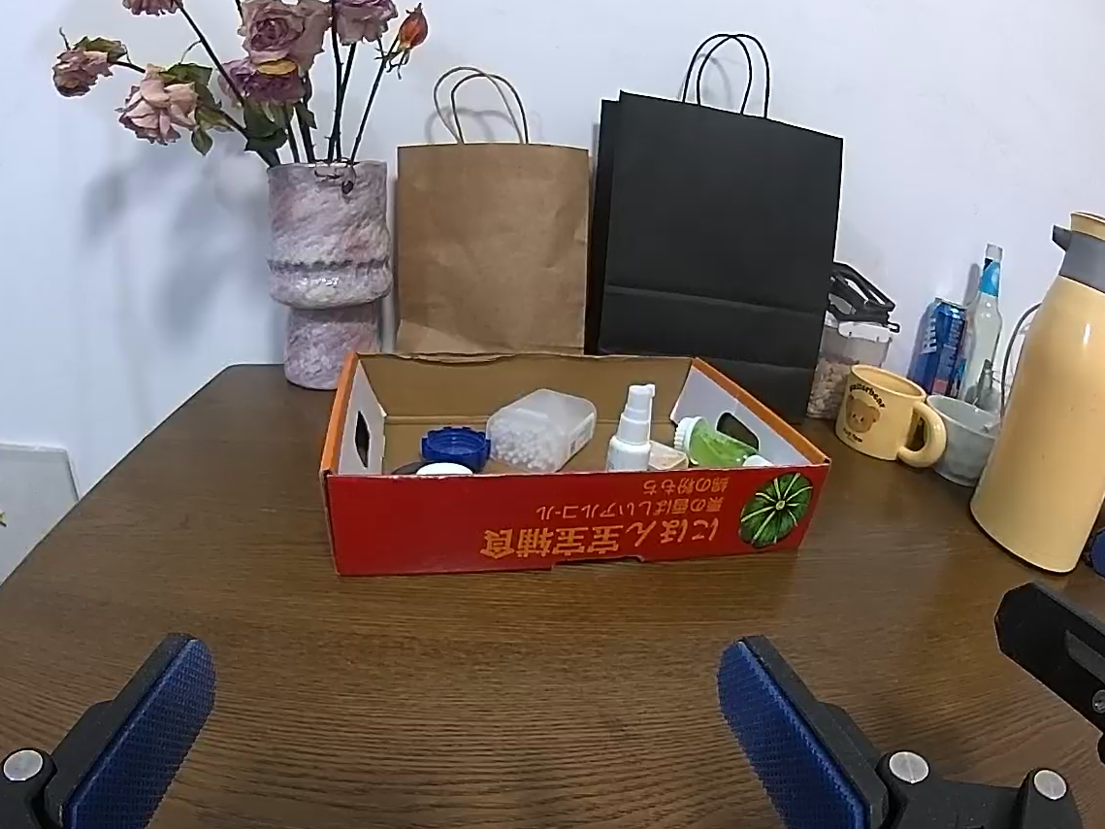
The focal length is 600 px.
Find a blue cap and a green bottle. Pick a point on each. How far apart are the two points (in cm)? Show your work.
Blue cap: at (454, 446), depth ≈ 45.7 cm
Green bottle: at (716, 439), depth ≈ 44.1 cm
Difference across the image ≈ 20.6 cm
Depth difference = 45.7 − 44.1 = 1.6 cm
Total distance = √(difference across the image² + depth difference²) = √(20.6² + 1.6²) = 20.7 cm
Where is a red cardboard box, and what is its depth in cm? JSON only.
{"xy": [571, 518], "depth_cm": 33.6}
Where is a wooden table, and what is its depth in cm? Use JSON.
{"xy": [430, 779], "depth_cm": 22.4}
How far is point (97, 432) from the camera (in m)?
0.78
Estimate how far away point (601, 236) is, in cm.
55.1
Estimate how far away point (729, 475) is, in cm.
33.5
